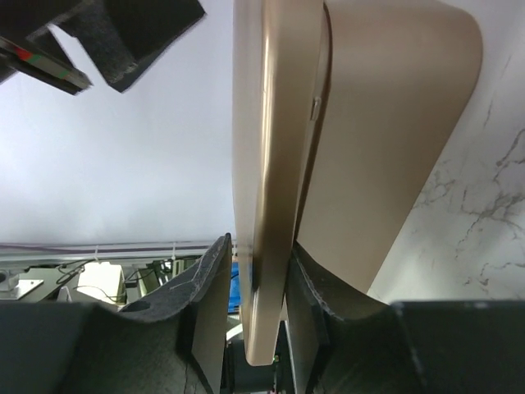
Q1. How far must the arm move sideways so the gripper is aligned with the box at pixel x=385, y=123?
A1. right 4.7 cm

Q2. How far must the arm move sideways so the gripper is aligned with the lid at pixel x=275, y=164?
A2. right 0.6 cm

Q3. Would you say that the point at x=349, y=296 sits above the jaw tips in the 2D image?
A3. no

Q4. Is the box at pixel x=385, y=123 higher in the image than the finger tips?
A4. yes

